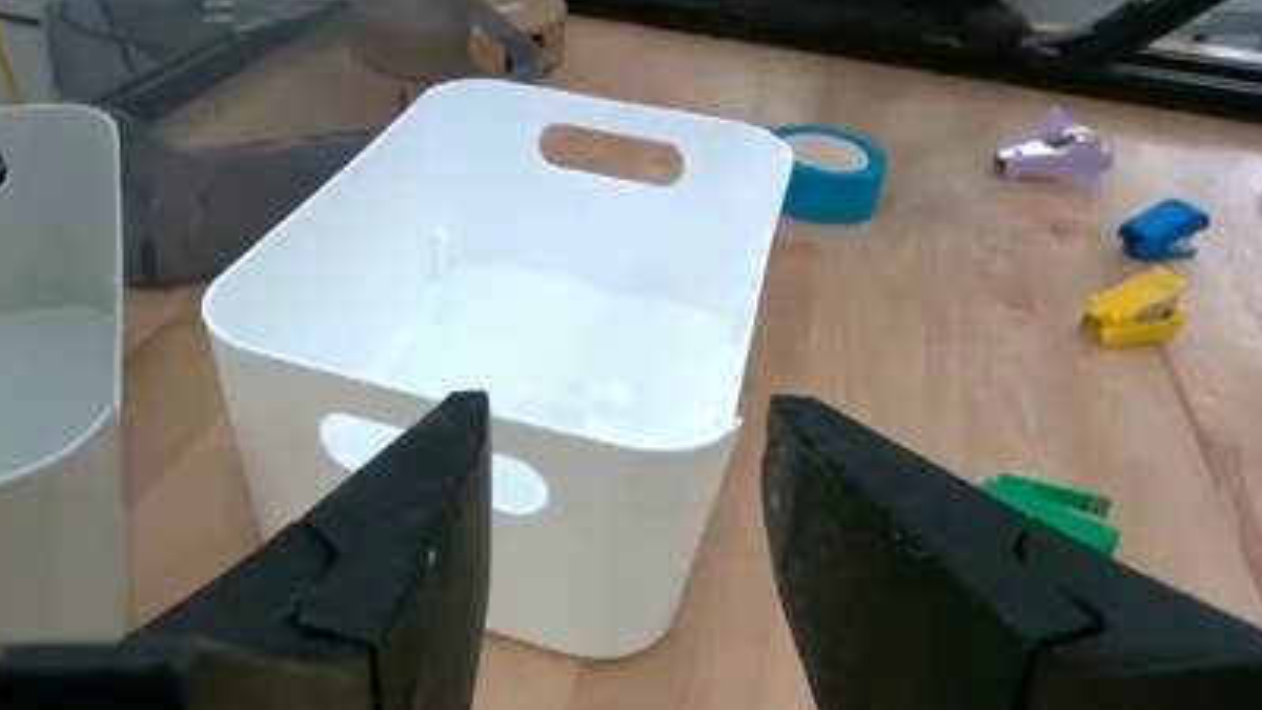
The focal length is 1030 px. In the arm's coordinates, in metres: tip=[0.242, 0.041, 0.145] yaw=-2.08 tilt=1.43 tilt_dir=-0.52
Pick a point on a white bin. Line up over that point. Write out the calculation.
White bin: at (487, 351)
Spot straight below the gripper: below the image
Offset right in the image ≈ -0.015 m
Offset up in the image ≈ 0.231 m
Image right, in the arm's axes = (cos(yaw), sin(yaw)) = (cos(-2.08), sin(-2.08)) = (-0.487, -0.873)
Image up, in the arm's axes = (-sin(yaw), cos(yaw)) = (0.873, -0.487)
Move = offset right · image right + offset up · image up = -0.015 · (-0.487, -0.873) + 0.231 · (0.873, -0.487) = (0.209, -0.099) m
Goal = tip + move = (0.242, 0.041) + (0.209, -0.099) = (0.451, -0.058) m
Distance to move = √(0.209² + (-0.099)²) = 0.231 m
Lined up before moving (within 0.02 m)? 0.231 ≥ 0.02, so no
